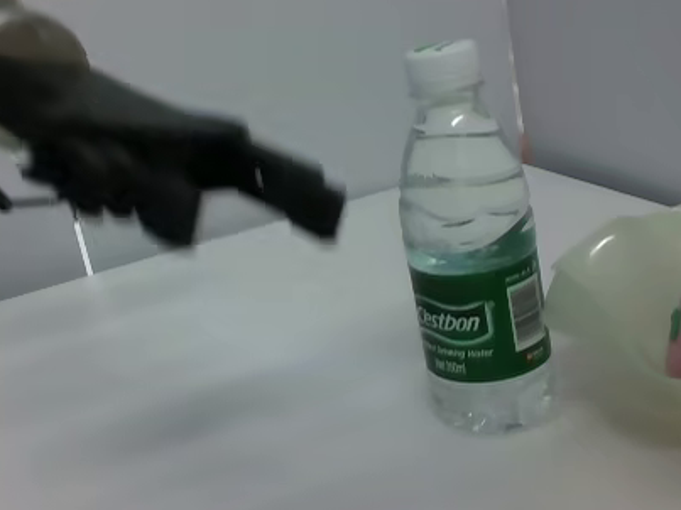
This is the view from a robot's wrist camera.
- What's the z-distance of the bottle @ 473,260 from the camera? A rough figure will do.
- 45 centimetres.
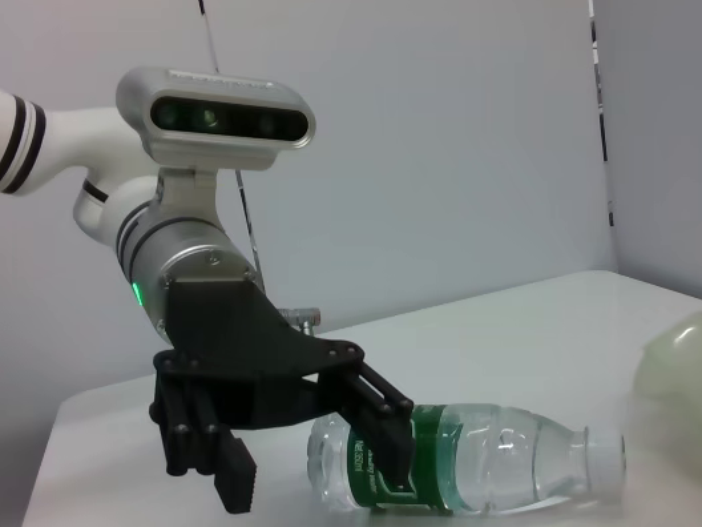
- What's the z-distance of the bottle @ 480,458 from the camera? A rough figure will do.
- 44 centimetres.
